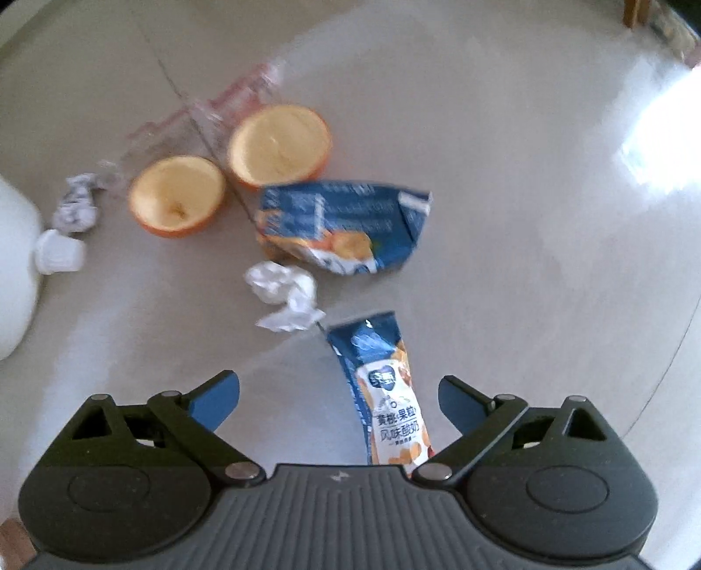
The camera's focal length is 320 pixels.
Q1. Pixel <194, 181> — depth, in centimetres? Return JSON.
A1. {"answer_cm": 24.7}

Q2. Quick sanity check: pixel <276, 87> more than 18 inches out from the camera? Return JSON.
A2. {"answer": false}

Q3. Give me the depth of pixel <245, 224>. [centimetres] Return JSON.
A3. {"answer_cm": 25.9}

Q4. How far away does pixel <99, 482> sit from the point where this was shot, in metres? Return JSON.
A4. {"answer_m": 0.042}

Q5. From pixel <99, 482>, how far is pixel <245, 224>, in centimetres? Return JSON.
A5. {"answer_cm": 24.1}

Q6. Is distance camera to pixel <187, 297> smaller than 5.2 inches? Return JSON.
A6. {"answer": false}

